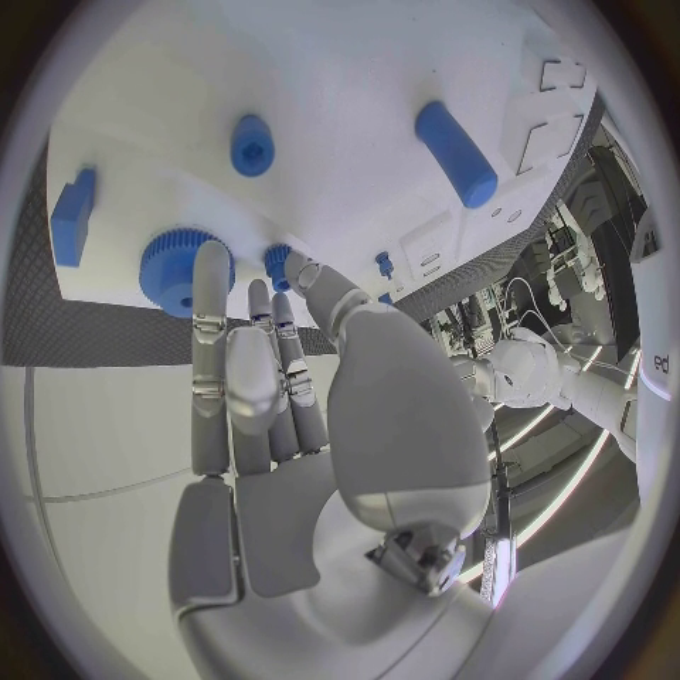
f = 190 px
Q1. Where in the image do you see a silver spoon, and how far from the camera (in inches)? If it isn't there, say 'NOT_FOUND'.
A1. NOT_FOUND

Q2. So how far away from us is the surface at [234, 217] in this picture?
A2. 3.3 inches

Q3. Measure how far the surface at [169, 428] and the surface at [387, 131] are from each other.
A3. 46.3 inches

